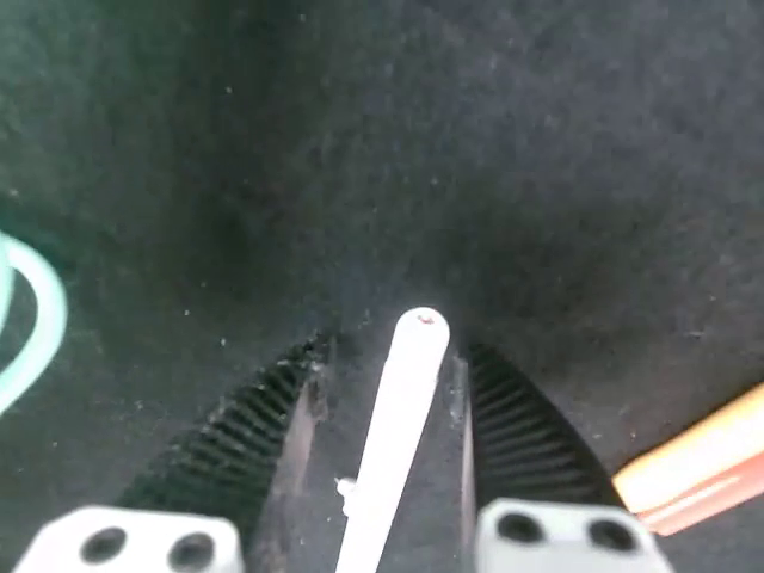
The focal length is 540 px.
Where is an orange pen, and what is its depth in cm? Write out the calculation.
Pixel: (698, 466)
Edges: (686, 430), (732, 506)
Size in pixels = √((732 − 686)² + (506 − 430)²) = 89 px
True size ≈ 2.3 cm
Distance = focal length × true size ÷ size in pixels = 540 × 2.3 ÷ 89 = 14.0 cm
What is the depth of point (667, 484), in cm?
13.4
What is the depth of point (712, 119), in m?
0.091
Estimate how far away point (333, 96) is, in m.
0.094
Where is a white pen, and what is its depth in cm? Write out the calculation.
Pixel: (400, 412)
Edges: (367, 435), (415, 451)
Size in pixels = √((415 − 367)² + (451 − 435)²) = 51 px
True size ≈ 1.4 cm
Distance = focal length × true size ÷ size in pixels = 540 × 1.4 ÷ 51 = 14.8 cm
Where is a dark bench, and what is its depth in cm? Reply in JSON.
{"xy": [479, 143], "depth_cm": 9.6}
